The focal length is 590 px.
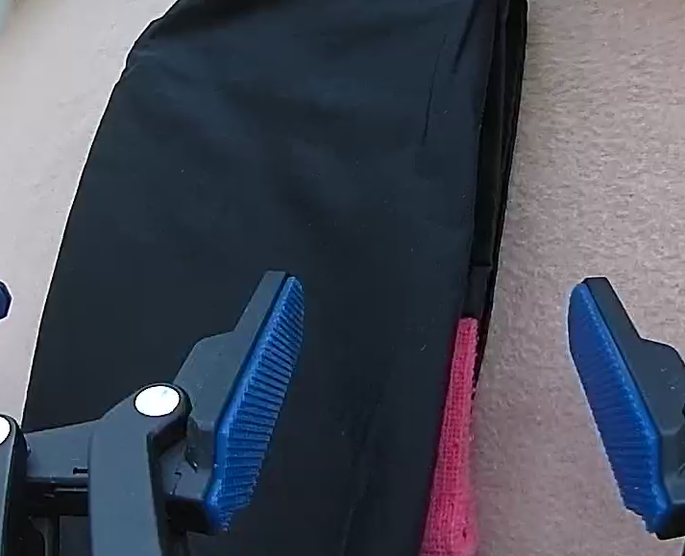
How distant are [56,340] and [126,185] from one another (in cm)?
6.6

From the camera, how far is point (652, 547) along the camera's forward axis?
104 millimetres

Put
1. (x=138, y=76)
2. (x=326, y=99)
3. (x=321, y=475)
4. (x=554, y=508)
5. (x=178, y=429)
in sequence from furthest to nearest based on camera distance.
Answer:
(x=138, y=76)
(x=326, y=99)
(x=321, y=475)
(x=554, y=508)
(x=178, y=429)

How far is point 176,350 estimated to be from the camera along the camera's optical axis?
177 mm

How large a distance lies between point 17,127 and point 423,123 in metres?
0.399

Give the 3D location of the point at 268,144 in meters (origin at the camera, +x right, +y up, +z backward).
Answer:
(-0.023, 0.040, -0.177)

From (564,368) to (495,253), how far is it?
3.6 centimetres

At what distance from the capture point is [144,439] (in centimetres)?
7.6

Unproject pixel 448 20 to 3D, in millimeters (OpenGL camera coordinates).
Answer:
(28, 71, -150)

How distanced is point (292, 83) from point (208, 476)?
0.135 m

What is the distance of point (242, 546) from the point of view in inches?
5.73

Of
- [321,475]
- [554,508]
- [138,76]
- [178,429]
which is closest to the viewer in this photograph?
[178,429]

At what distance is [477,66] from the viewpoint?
0.470 ft

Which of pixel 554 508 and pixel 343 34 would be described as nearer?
pixel 554 508

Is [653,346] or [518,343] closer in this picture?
[653,346]

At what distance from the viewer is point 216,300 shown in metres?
0.173

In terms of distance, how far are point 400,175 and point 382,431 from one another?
64 mm

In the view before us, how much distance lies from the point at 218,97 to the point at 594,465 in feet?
0.537

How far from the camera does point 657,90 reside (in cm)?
12.9

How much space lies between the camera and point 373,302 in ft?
0.470

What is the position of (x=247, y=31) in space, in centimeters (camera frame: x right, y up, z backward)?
(-3.7, 8.7, -19.9)

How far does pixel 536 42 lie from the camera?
0.155m

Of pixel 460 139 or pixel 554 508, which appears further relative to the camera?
pixel 460 139
